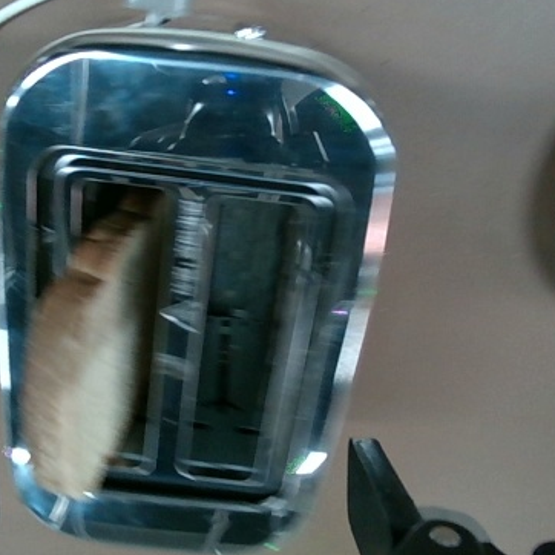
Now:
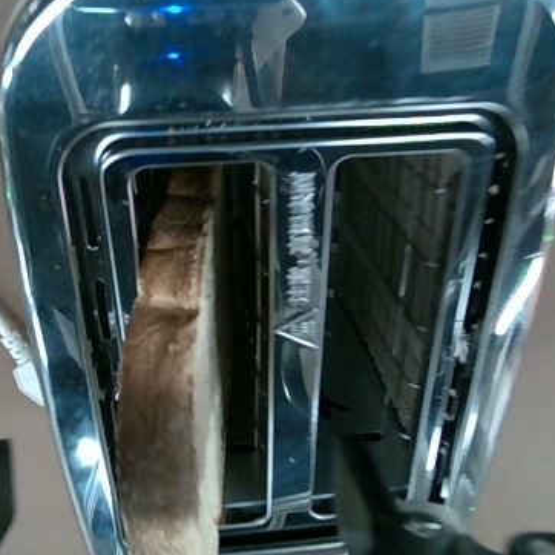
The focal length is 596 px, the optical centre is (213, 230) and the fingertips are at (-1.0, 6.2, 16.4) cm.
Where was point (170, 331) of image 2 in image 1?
[78, 287]
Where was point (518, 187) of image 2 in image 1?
[346, 241]
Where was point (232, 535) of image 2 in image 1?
[121, 479]
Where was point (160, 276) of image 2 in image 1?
[87, 254]
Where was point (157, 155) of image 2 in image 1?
[99, 173]
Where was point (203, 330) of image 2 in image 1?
[107, 297]
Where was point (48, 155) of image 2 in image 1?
[27, 160]
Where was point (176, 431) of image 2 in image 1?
[64, 349]
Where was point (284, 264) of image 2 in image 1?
[171, 263]
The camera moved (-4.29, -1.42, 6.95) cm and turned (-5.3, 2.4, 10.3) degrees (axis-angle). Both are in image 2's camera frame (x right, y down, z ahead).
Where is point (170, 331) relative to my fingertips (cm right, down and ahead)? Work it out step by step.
In image 1: (78, 287)
Lens distortion: small
Corrected for the turn = (78, 287) rotated by (5.3, -2.4, -10.3) degrees = (60, 258)
Disparity in x = 60 - 170 = -110 px
Pixels from centre = 60 - 213 = -153 px
Depth = (focal length * move right - pixels from centre * move ahead) / disparity = (596 * (-4.29) - (-153) * 6.95) / (-110) = (-2556.84 - (-1063.35)) / (-110) = -1493.49 / (-110) = 13.6 cm
Right of the camera = (x - centre x) * depth / focal length = (170 - 213) * 13.6 / 596 = -1.0 cm
Down from the camera = (y - centre y) * depth / focal length = (331 - 230) * 13.6 / 596 = 2.3 cm
Offset = (right, down, depth) - fingertips = (-1.0, 2.3, 13.6) - (-1.0, 6.2, 16.4) = (0.0, -3.9, -2.8) cm
Between the fingers? no
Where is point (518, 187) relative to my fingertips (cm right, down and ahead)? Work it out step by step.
In image 1: (346, 241)
Lens distortion: small
Corrected for the turn = (346, 241) rotated by (5.3, -2.4, -10.3) degrees = (316, 165)
Disparity in x = 316 - 518 = -202 px
Pixels from centre = 316 - 213 = 103 px
Depth = (focal length * move right - pixels from centre * move ahead) / disparity = (596 * (-4.29) - 103 * 6.95) / (-202) = (-2556.84 - 715.85) / (-202) = -3272.69 / (-202) = 16.2 cm
Right of the camera = (x - centre x) * depth / focal length = (518 - 213) * 16.2 / 596 = 8.3 cm
Down from the camera = (y - centre y) * depth / focal length = (187 - 230) * 16.2 / 596 = -1.2 cm
Offset = (right, down, depth) - fingertips = (8.3, -1.2, 16.2) - (-1.0, 6.2, 16.4) = (9.3, -7.4, -0.2) cm
Between the fingers? no
